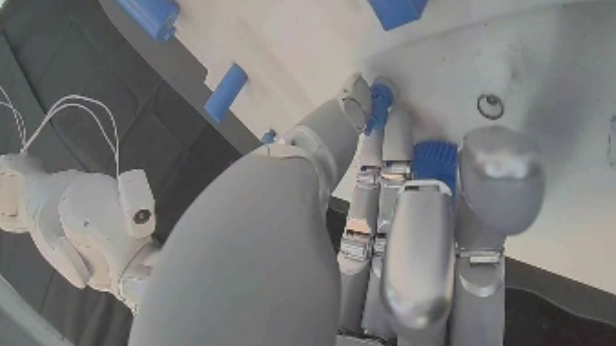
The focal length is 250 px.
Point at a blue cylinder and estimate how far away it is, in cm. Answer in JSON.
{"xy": [219, 102], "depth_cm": 17.4}
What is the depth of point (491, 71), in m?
0.070
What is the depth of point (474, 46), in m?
0.068
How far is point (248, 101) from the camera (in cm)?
23.4
